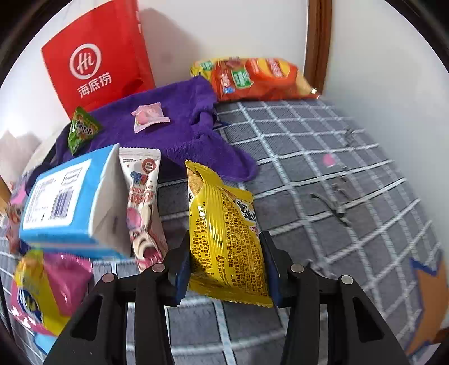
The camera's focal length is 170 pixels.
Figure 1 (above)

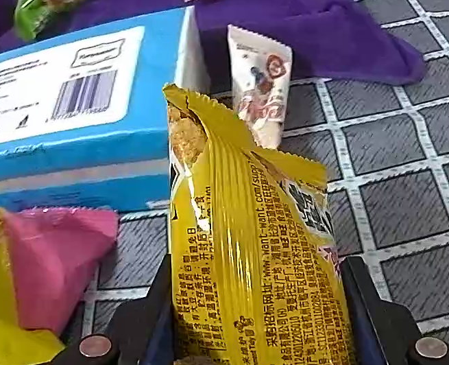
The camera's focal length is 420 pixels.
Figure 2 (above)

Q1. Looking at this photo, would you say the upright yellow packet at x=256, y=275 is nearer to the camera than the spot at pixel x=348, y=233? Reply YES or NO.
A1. YES

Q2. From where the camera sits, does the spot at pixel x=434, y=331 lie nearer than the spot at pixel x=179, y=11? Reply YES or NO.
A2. YES

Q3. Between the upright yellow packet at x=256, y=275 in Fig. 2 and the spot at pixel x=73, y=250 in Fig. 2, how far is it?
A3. approximately 0.119 m

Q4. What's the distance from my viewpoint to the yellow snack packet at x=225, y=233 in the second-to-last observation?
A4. approximately 0.085 m

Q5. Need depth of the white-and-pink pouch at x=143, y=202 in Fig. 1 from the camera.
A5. approximately 0.119 m

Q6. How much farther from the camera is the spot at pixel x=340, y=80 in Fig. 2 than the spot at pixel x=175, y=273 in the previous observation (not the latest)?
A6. 0.162 m

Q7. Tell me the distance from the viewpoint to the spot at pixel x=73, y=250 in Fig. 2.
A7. approximately 0.182 m

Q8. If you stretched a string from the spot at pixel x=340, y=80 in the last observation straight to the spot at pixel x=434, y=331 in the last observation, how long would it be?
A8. approximately 0.149 m

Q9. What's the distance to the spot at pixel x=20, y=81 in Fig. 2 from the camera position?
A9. approximately 0.197 m

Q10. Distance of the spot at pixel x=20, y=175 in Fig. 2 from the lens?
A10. approximately 0.183 m

